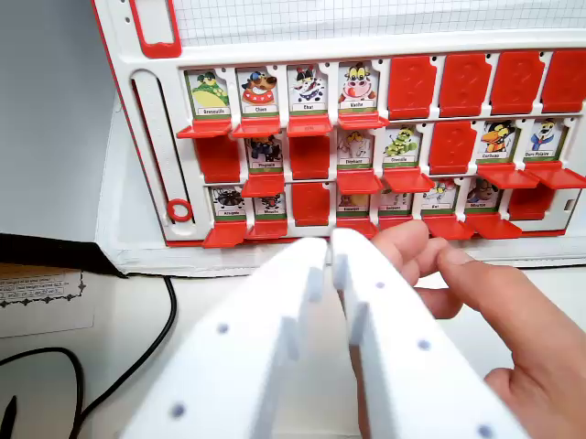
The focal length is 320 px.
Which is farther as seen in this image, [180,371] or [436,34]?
[436,34]

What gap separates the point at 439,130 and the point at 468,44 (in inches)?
1.99

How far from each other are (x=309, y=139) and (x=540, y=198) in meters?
0.17

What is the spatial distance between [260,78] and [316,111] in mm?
41

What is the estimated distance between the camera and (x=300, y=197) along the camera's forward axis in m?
0.23

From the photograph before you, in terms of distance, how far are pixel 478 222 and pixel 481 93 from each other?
0.09 m

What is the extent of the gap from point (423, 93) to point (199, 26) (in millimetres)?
140

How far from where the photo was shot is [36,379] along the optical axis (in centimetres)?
24.4

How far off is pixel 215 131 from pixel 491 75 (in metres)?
0.17

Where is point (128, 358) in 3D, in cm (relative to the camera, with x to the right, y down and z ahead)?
(-12.9, 11.8, 24.9)

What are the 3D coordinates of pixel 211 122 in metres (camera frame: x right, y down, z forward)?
(-0.054, -0.056, 0.207)

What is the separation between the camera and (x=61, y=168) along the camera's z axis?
0.24 metres

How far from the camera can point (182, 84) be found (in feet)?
0.65

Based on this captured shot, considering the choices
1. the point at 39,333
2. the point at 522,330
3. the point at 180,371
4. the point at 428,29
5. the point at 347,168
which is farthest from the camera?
the point at 39,333

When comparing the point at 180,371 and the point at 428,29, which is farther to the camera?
the point at 428,29

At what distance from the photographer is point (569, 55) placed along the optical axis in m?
0.18

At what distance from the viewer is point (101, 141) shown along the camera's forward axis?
0.29 meters

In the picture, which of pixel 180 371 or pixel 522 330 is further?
pixel 522 330

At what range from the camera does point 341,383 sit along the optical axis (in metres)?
0.24

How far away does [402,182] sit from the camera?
0.694ft

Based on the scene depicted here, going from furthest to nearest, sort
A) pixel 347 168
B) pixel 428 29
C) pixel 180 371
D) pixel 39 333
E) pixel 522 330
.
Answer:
pixel 39 333
pixel 347 168
pixel 428 29
pixel 522 330
pixel 180 371

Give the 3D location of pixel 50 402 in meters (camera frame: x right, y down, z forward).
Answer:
(-0.184, 0.149, 0.237)

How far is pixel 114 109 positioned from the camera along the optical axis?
1.007 ft
